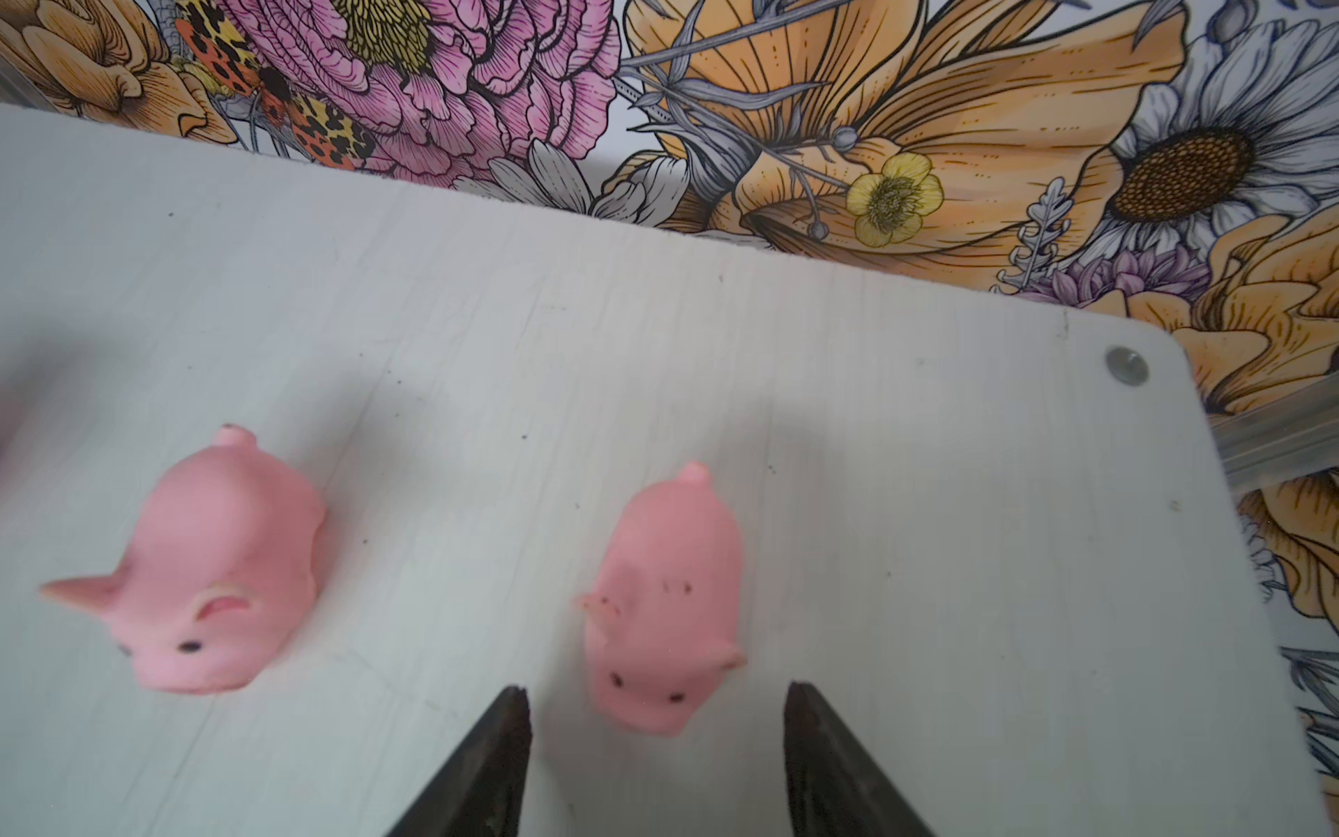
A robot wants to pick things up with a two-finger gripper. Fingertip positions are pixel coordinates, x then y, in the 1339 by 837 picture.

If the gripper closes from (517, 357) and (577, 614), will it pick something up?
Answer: No

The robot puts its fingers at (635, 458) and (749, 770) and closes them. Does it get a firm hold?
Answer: Yes

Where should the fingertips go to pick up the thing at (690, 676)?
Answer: [[544, 592], [778, 601]]

